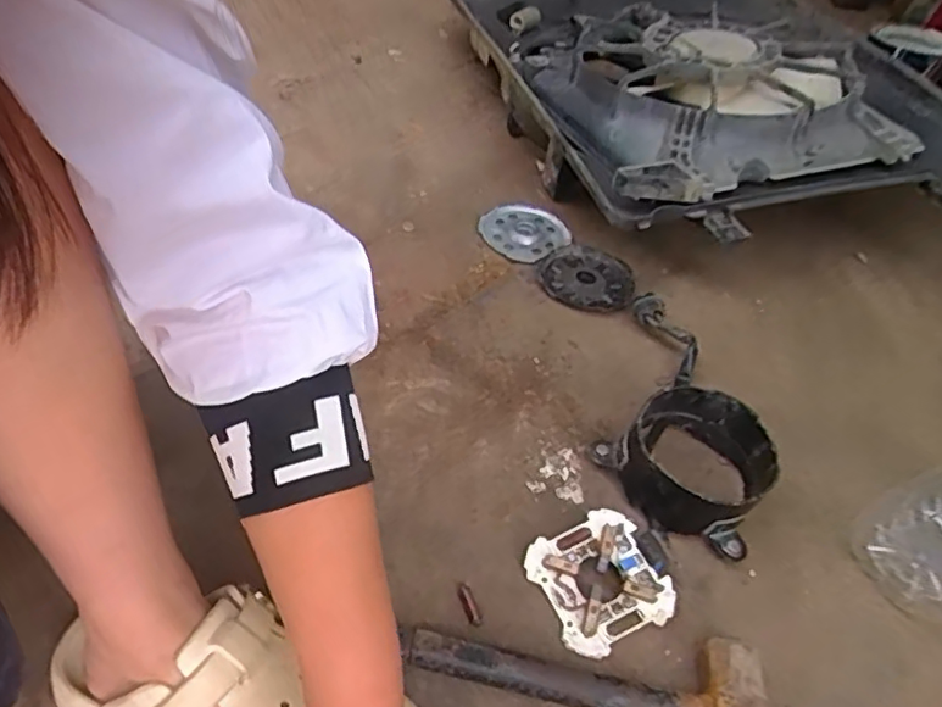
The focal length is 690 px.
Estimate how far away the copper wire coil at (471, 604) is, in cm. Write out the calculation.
Endpoints: (460, 582), (478, 626)
Real size: about 3.5 cm
Size in the image = sqrt((478 - 460)^2 + (626 - 582)^2) = 48 px
Depth = focal length * real size / size in the image = 690 * 3.5 / 48 = 50.3 cm
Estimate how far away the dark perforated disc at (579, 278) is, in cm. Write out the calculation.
Endpoints: (538, 261), (634, 297)
Real size: about 11.5 cm
Size in the image = sqrt((634 - 538)^2 + (297 - 261)^2) = 103 px
Depth = focal length * real size / size in the image = 690 * 11.5 / 103 = 77.0 cm
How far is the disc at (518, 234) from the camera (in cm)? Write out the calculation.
Endpoints: (478, 234), (572, 234)
Real size: about 11.3 cm
Size in the image = 572 - 478 = 94 px
Depth = focal length * real size / size in the image = 690 * 11.3 / 94 = 82.9 cm
